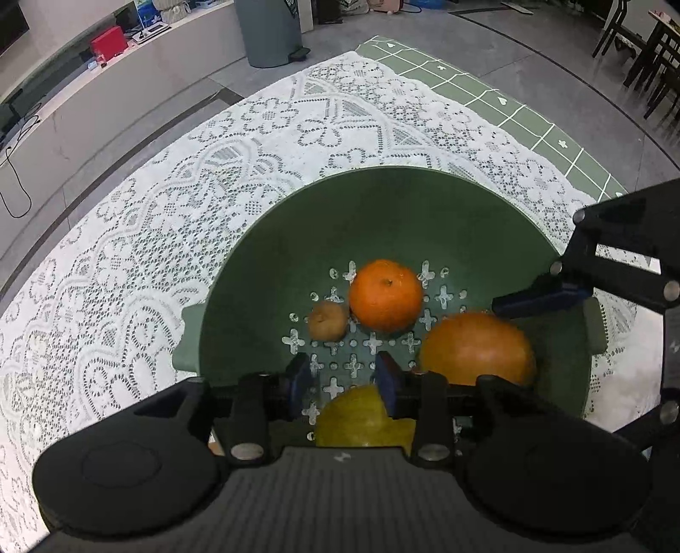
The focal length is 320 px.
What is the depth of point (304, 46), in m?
1.164
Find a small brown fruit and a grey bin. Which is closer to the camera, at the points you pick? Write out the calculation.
Small brown fruit: at (327, 320), depth ≈ 19.9 cm
Grey bin: at (267, 30), depth ≈ 92.6 cm
Compare the depths: 19.9 < 92.6
Closer: small brown fruit
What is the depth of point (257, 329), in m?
0.180
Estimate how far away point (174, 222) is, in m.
0.264
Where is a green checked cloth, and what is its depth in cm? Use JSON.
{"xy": [510, 111], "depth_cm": 32.0}
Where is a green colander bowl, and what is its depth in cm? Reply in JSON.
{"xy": [382, 212], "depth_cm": 19.4}
